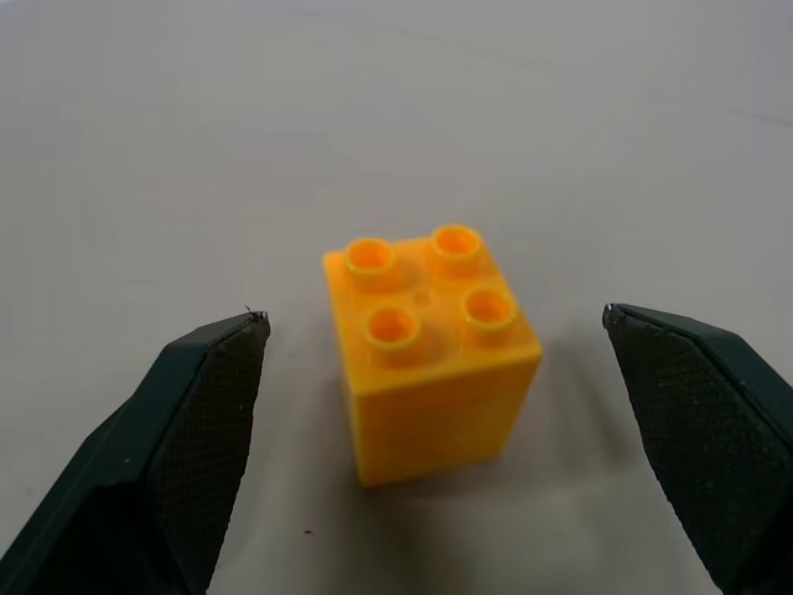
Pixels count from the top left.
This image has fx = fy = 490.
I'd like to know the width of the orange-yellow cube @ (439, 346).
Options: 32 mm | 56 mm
32 mm

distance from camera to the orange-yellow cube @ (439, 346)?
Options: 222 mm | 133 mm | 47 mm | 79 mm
79 mm

